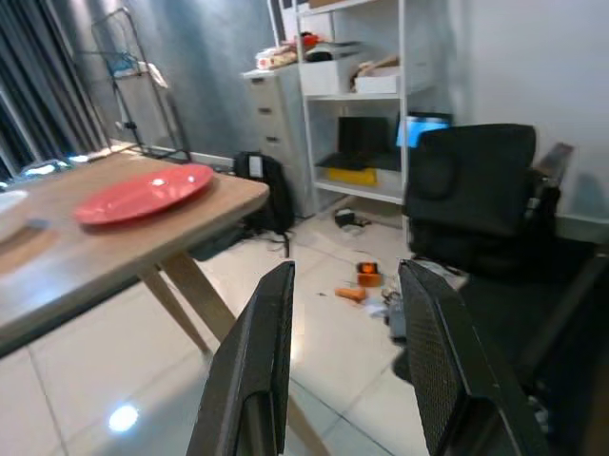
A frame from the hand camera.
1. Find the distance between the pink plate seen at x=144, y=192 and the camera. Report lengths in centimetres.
Estimated at 62.2 centimetres.
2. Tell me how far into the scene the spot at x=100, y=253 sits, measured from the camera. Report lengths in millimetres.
The spot at x=100, y=253 sits about 461 millimetres away.
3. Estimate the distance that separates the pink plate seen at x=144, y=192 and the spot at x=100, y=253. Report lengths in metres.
0.182 metres
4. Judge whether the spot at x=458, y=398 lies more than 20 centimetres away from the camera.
No.
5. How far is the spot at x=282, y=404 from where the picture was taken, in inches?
I'd estimate 2.7 inches.
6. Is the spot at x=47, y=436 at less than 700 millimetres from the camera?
No.
